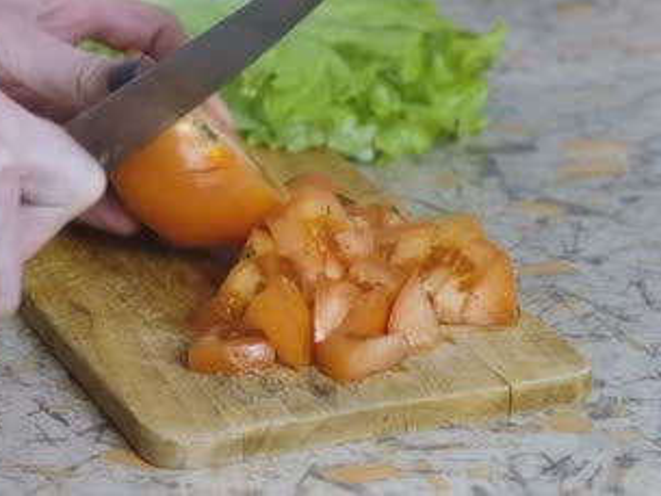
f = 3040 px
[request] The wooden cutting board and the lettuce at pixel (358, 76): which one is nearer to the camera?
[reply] wooden cutting board
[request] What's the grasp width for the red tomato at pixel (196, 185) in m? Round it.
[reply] 0.06
